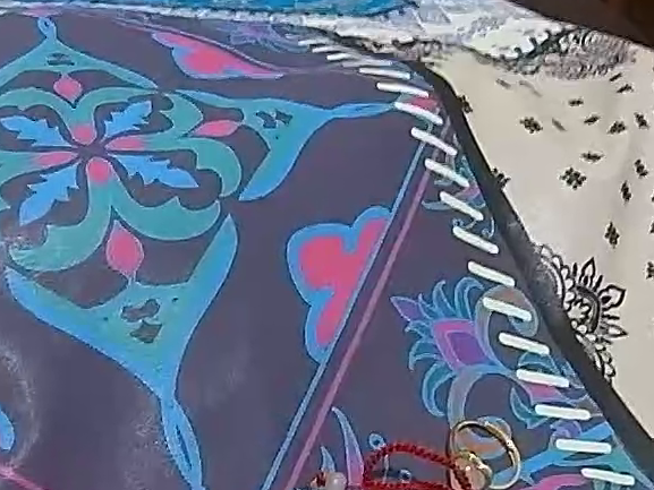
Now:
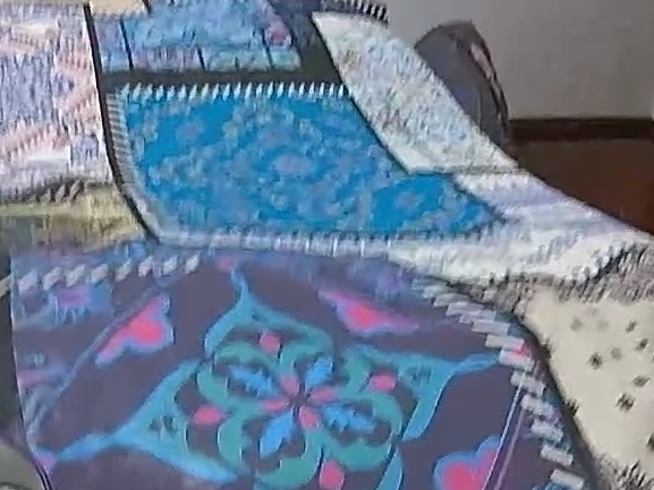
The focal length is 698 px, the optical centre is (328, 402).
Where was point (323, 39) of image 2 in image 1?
out of view
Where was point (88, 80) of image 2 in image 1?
out of view
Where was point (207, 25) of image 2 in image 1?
out of view
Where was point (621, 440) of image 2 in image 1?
[568, 228]
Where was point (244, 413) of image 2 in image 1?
[7, 170]
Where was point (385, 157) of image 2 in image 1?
out of view
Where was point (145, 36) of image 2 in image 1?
out of view
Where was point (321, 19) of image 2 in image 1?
out of view
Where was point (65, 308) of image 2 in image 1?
out of view
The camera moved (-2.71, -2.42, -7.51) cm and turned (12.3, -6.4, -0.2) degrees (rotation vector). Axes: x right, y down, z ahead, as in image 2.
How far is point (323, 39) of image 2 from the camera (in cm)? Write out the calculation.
Match in image 1: out of view, so can't triangulate
Estimated depth ≈ 64.1 cm
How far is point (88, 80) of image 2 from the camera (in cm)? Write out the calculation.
Match in image 1: out of view, so can't triangulate
Estimated depth ≈ 53.4 cm
